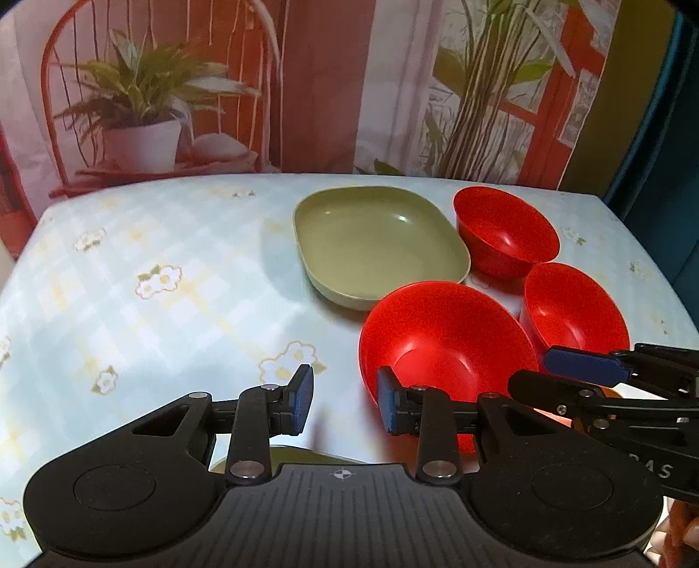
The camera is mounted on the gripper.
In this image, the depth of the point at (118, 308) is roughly 23.9 centimetres.
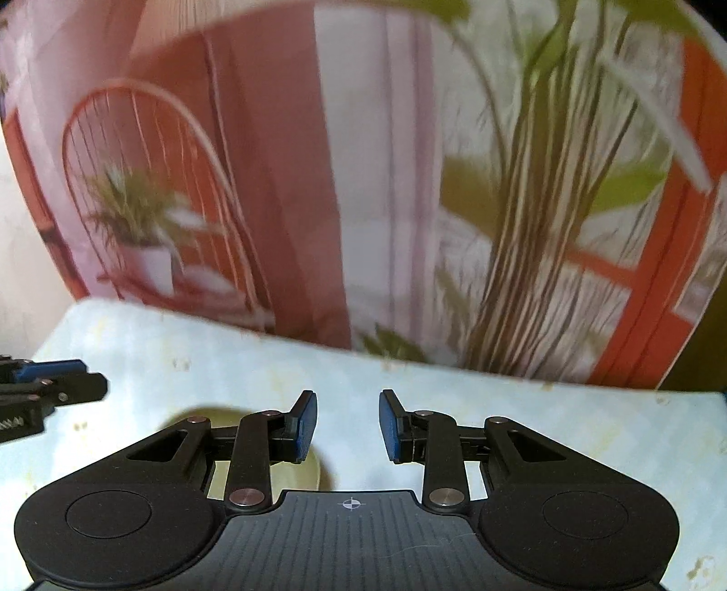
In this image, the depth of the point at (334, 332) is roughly 42.6 centimetres.
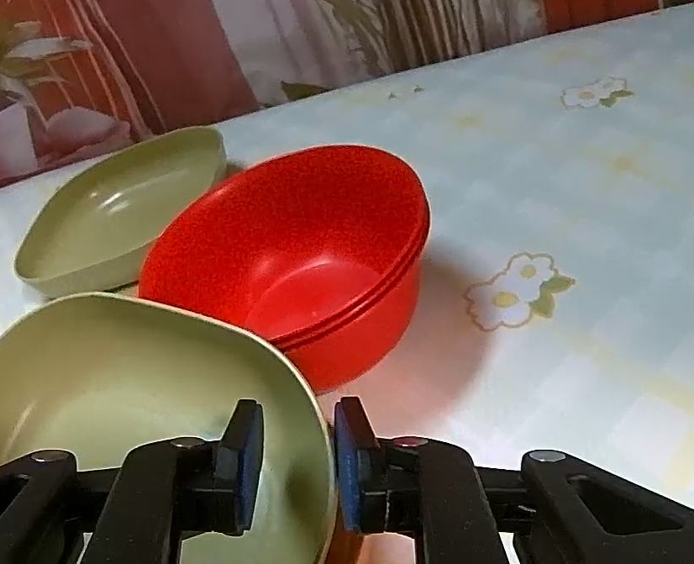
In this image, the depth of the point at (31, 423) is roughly 18.3 centimetres.
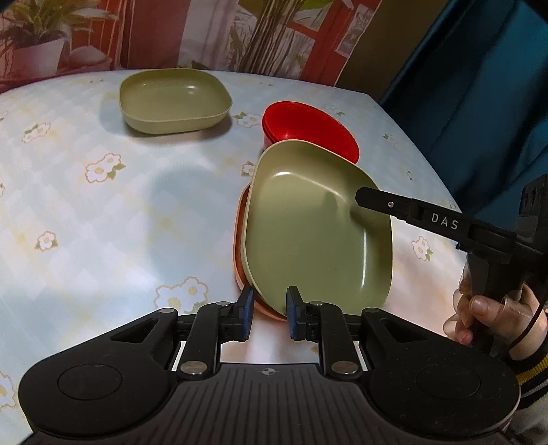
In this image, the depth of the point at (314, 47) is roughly 47.2 centimetres.
